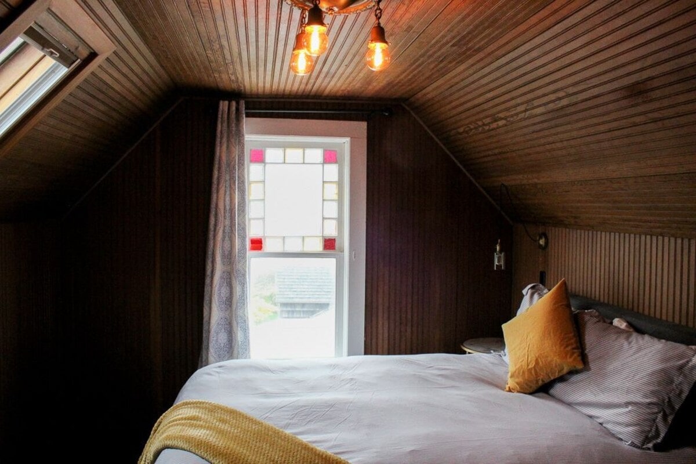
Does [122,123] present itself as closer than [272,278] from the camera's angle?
Yes

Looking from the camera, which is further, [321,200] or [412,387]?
[321,200]

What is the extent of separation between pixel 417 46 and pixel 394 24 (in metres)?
0.31

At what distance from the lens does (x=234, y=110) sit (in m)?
3.36

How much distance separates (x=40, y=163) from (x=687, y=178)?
3.01 metres

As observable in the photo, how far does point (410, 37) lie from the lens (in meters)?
2.27

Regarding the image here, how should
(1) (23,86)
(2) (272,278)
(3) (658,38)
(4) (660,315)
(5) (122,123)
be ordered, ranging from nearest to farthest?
(3) (658,38) → (1) (23,86) → (4) (660,315) → (5) (122,123) → (2) (272,278)

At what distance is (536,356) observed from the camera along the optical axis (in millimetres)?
2264

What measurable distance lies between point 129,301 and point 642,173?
3.14 meters

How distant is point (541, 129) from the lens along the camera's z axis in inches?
102

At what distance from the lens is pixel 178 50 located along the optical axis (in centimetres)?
251

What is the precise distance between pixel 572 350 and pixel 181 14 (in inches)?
86.7

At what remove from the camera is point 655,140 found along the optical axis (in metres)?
2.02

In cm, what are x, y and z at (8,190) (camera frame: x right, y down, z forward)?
(-169, -21, 247)

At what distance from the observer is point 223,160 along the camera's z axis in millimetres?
3348

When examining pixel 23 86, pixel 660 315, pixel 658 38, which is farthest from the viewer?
pixel 660 315

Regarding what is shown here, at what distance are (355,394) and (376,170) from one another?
1.83 meters

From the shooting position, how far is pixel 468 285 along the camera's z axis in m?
3.73

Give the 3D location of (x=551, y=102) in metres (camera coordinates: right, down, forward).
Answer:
(0.97, -0.62, 2.37)

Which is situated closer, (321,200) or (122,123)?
(122,123)

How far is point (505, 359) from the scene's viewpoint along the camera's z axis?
273 centimetres

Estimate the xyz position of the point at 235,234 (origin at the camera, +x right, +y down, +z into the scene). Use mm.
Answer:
(-758, 14, 3340)

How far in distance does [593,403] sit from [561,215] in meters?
1.36
